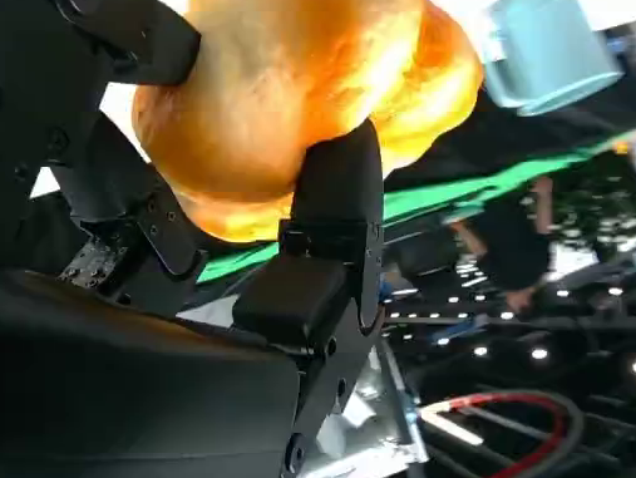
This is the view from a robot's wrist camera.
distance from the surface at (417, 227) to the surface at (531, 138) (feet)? About 1.9 feet
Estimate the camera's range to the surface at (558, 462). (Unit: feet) About 11.7 feet
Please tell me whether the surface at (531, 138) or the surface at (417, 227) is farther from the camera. The surface at (417, 227)
